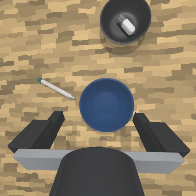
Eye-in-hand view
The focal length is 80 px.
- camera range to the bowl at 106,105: 18 cm
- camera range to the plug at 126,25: 16 cm
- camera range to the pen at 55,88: 19 cm
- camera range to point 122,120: 15 cm
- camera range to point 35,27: 20 cm
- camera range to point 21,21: 20 cm
